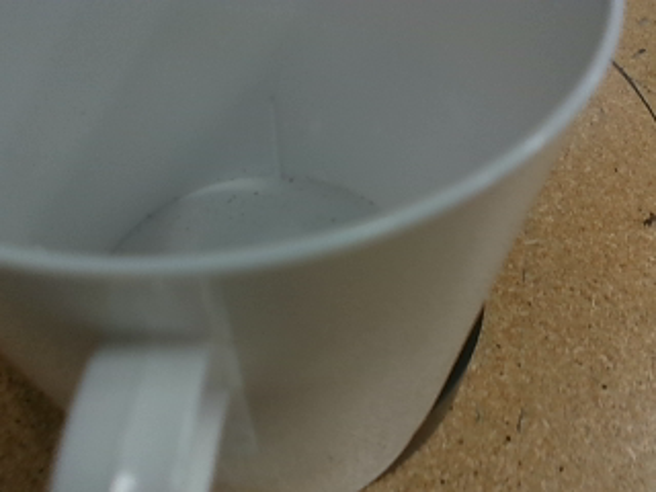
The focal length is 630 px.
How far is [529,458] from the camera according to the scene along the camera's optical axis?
18.9 centimetres

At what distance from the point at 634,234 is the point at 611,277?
2.5cm

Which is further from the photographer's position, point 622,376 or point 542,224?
point 542,224

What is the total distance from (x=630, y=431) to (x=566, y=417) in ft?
0.064

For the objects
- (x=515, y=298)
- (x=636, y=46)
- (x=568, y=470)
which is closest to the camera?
(x=568, y=470)

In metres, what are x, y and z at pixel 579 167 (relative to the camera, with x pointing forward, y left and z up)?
(0.269, -0.102, 0.033)

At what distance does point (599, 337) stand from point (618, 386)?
0.060ft

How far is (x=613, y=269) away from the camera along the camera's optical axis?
0.771 ft

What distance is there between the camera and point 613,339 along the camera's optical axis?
8.51 inches

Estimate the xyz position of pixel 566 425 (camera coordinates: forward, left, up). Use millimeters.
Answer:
(196, -71, -56)

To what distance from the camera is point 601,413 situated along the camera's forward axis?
0.654 feet

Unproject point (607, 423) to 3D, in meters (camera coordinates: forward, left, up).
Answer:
(0.197, -0.084, -0.056)

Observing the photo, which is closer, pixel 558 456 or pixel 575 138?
pixel 558 456

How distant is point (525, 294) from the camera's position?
0.227 meters

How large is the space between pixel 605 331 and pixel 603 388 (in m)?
0.022

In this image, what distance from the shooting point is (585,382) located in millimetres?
206

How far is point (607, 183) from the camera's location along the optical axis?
0.863ft

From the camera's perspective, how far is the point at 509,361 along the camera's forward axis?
20.9 centimetres

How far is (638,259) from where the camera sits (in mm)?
239

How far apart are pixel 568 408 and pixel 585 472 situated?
2.0cm

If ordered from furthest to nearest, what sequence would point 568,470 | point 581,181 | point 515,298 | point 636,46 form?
point 636,46
point 581,181
point 515,298
point 568,470

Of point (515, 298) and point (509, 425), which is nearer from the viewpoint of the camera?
point (509, 425)
